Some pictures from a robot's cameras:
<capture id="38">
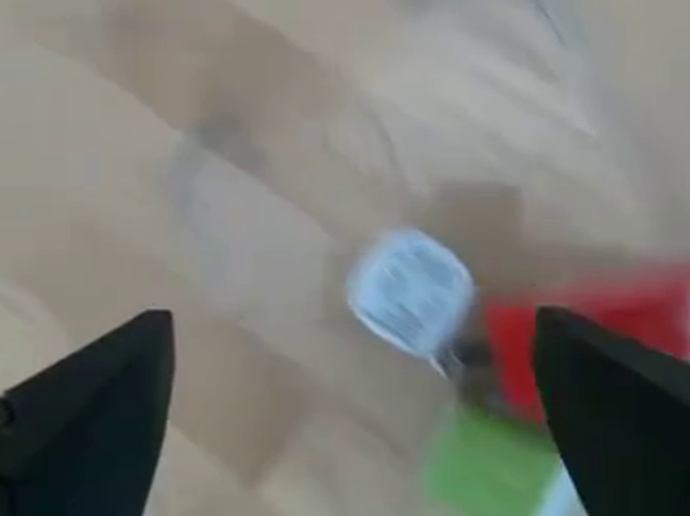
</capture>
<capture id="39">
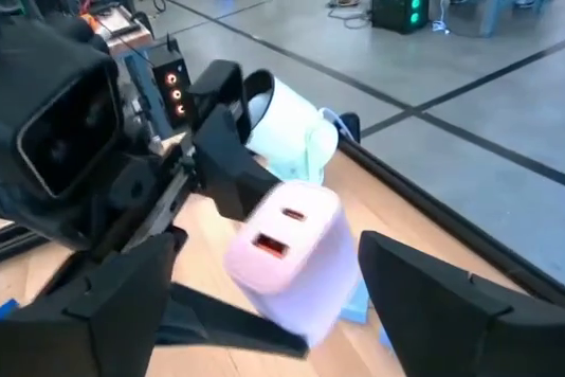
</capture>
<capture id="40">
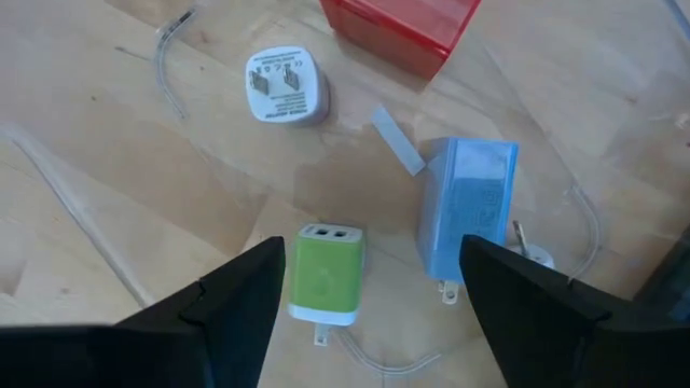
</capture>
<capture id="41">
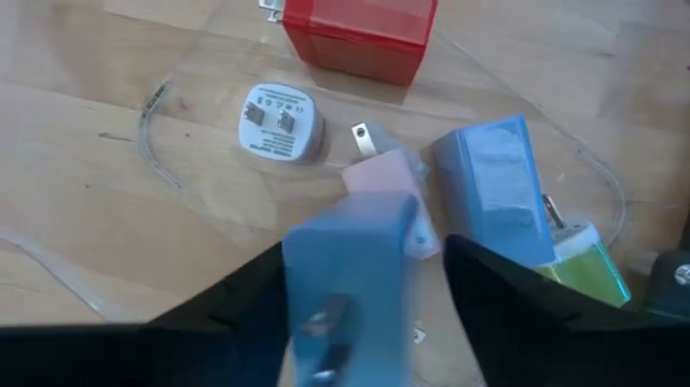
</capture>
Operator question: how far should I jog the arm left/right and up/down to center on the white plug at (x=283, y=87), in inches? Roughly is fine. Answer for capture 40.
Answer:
Left 1 inch, up 2 inches
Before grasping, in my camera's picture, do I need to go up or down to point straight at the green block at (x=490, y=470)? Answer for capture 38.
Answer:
Down
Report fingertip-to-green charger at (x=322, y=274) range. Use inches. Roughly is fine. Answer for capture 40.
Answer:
2 inches
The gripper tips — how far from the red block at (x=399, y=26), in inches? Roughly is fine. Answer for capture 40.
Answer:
3 inches
